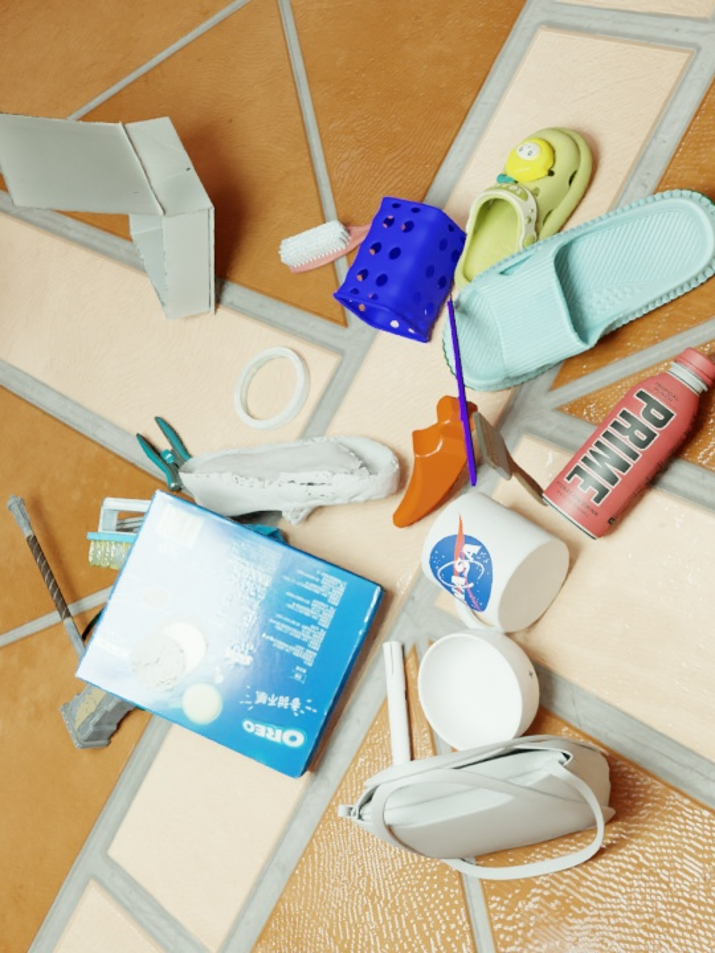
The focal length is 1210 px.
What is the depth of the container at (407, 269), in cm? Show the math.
Edges: (429, 204), (376, 328)
Real size: about 13.4 cm
Size in the image = sqrt((429 - 376)^2 + (328 - 204)^2) = 135 px
Depth = focal length * real size / size in the image = 1210 * 13.4 / 135 = 120.1 cm
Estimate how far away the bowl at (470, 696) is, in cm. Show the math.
Edges: (417, 689), (539, 689)
Real size: about 10.4 cm
Size in the image = 539 - 417 = 122 px
Depth = focal length * real size / size in the image = 1210 * 10.4 / 122 = 103.1 cm
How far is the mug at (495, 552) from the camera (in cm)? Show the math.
Edges: (430, 527), (552, 603)
Real size: about 12.5 cm
Size in the image = sqrt((552 - 430)^2 + (603 - 527)^2) = 144 px
Depth = focal length * real size / size in the image = 1210 * 12.5 / 144 = 105.0 cm
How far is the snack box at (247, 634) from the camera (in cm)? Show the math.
Edges: (114, 583), (343, 687)
Real size: about 23.9 cm
Size in the image = sqrt((343 - 114)^2 + (687 - 583)^2) = 252 px
Depth = focal length * real size / size in the image = 1210 * 23.9 / 252 = 114.8 cm
